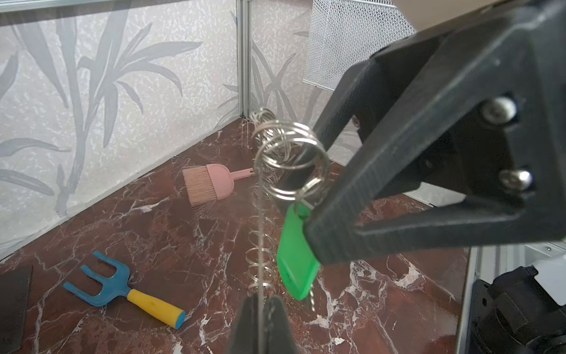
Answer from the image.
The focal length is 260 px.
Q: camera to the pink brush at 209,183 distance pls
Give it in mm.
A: About 637 millimeters.
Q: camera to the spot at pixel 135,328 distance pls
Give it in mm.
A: About 403 millimeters.
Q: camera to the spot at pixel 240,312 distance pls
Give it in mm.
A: About 85 millimeters.
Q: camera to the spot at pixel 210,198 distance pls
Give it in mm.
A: About 606 millimeters.
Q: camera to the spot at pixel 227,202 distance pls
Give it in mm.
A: About 609 millimeters.
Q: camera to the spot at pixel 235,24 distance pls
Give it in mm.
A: About 767 millimeters.
